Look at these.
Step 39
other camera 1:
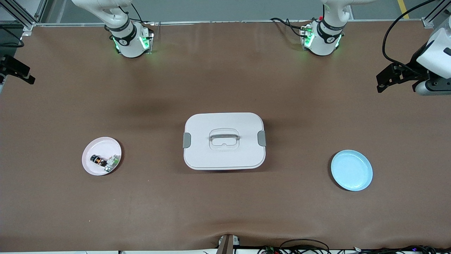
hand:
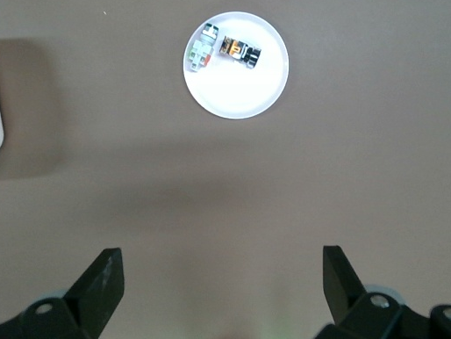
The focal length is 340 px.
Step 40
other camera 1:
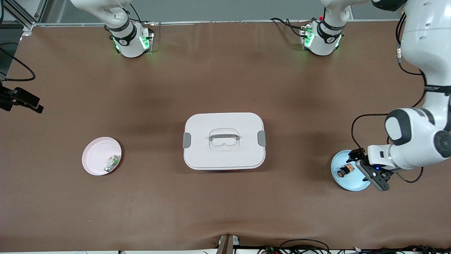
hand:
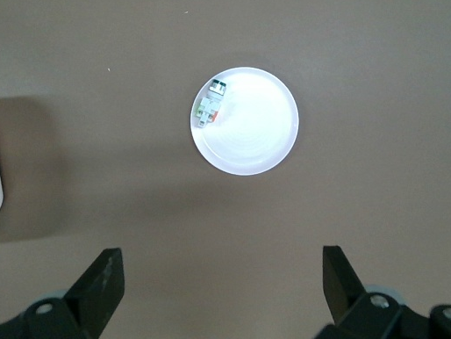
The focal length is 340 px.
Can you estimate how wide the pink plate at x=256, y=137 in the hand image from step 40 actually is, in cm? 18.5 cm
